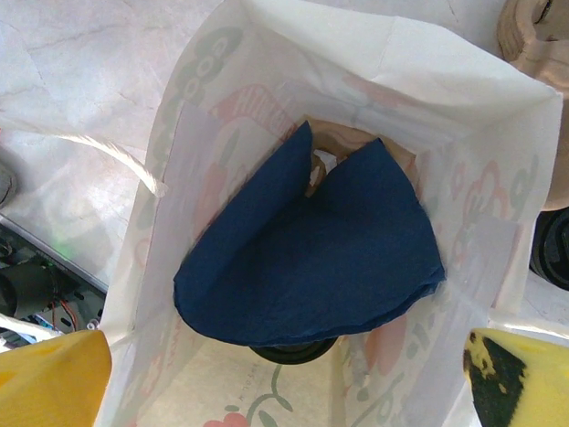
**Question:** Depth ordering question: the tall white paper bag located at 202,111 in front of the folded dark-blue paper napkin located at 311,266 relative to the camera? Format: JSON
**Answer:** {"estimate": true}

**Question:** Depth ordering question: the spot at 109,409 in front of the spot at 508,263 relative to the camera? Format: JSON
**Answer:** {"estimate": false}

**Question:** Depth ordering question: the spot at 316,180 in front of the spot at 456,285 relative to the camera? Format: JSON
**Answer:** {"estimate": false}

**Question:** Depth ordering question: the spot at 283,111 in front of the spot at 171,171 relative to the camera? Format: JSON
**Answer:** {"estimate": false}

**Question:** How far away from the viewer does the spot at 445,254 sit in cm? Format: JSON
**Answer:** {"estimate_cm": 18.7}

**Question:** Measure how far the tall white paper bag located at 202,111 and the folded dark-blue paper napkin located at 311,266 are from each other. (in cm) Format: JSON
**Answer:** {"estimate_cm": 13.0}

